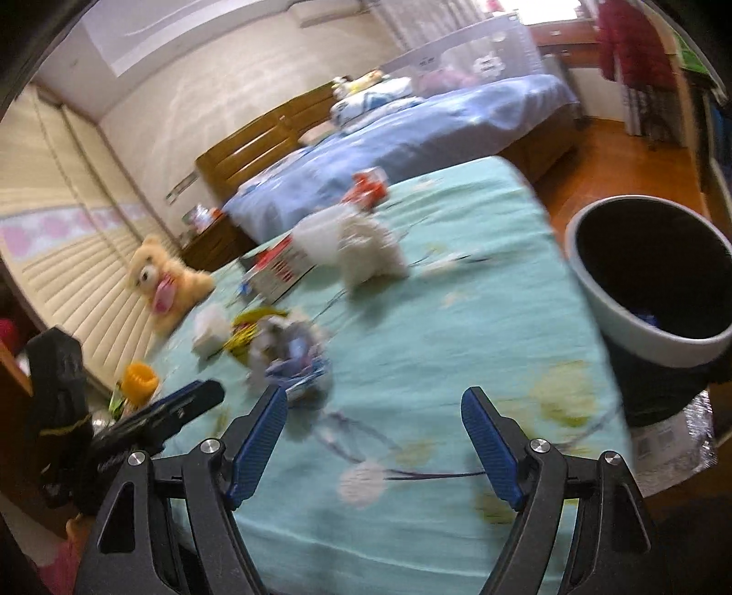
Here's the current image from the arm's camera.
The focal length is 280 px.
Relative to the camera, the spot at pixel (x=233, y=237) sits at a depth of 78 inches.
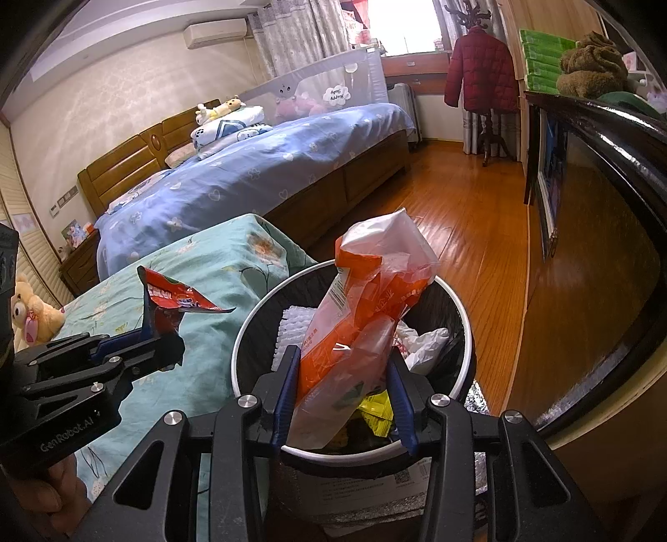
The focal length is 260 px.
Relative to the camera, the spot at pixel (x=424, y=221) sits at a depth of 45 inches.
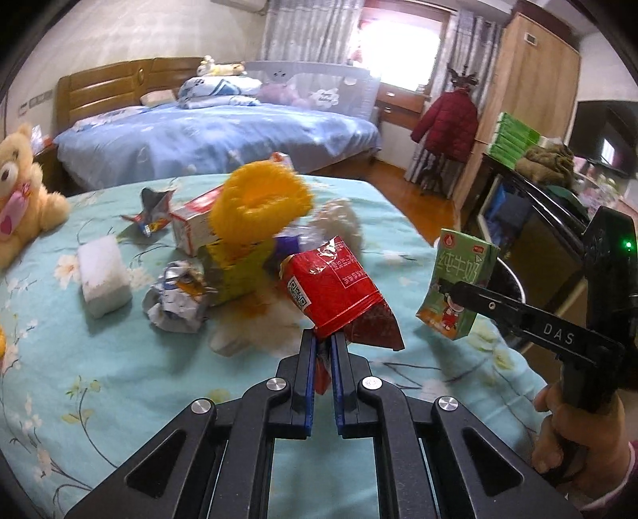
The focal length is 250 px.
Relative to the camera, the spot at pixel (x=303, y=367) sits at a depth of 4 inches.
